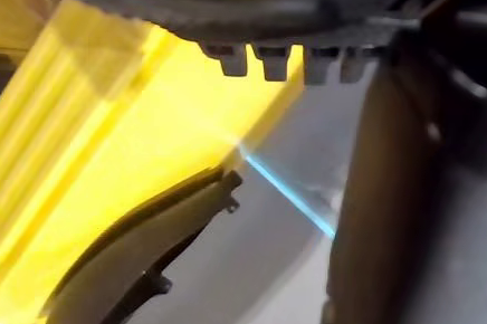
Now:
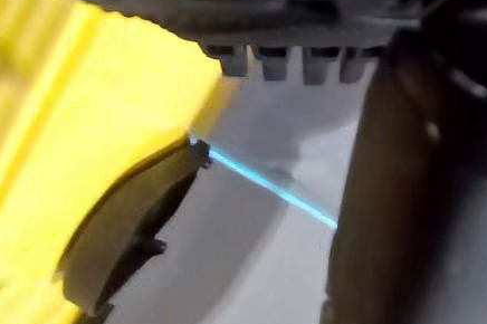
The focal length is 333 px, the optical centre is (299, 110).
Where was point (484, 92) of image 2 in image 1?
on the gripper
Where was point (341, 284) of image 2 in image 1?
on the gripper
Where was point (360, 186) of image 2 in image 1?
on the gripper
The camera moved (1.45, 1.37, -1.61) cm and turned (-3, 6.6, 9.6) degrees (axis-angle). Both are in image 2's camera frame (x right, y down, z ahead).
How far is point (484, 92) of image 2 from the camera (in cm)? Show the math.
Same point in image 1: it moves with the camera, so can't triangulate
Depth by eye ≈ 4.7 cm
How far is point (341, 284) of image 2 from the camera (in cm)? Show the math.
Same point in image 1: it moves with the camera, so can't triangulate
Depth by eye ≈ 7.4 cm
